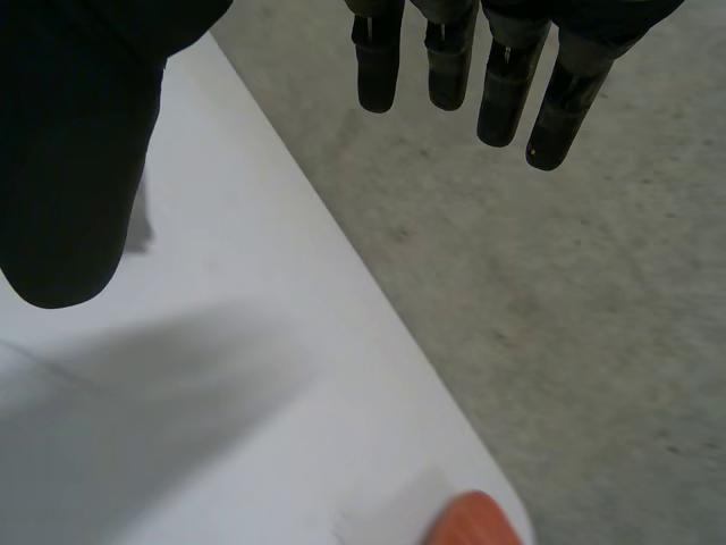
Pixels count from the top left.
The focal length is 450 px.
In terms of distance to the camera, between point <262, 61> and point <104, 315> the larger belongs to point <262, 61>.
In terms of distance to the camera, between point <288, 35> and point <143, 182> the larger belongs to point <288, 35>.
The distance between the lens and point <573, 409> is 602 mm.
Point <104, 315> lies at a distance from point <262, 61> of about 595 mm.
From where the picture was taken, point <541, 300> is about 605 mm away.
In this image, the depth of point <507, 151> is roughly 606 mm.
